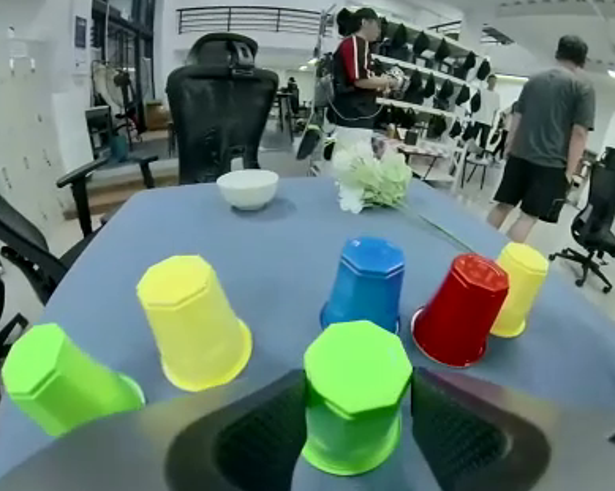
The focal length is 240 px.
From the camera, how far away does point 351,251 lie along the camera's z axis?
16.8 cm

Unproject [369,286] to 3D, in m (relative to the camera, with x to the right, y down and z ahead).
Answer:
(0.042, 0.028, 0.157)

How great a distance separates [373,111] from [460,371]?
6.015ft

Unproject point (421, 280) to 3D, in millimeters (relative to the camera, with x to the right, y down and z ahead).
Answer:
(132, 41, 255)

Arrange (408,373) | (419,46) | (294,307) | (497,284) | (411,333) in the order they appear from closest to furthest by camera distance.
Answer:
(408,373)
(497,284)
(411,333)
(294,307)
(419,46)

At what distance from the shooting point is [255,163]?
1173 mm

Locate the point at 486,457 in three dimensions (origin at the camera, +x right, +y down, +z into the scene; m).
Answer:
(0.044, 0.057, 0.038)

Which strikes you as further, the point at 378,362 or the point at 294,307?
the point at 294,307

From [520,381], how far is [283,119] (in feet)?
15.601

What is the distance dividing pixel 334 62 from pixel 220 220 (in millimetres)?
1609

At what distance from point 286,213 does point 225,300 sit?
24.7 centimetres

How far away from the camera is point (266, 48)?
457.3 cm

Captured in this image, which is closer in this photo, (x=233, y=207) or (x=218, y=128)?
(x=233, y=207)

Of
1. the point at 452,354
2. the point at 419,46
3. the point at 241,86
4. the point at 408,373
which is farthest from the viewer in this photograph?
the point at 419,46

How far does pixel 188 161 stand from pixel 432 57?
272.5 centimetres

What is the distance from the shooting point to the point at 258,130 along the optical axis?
107.7cm

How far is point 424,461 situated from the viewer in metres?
0.104

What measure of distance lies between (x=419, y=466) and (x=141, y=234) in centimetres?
42.1

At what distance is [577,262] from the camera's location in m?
1.344

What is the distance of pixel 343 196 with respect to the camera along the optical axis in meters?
0.410

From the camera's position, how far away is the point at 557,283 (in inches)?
9.23

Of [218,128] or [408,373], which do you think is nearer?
[408,373]

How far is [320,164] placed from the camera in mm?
2576
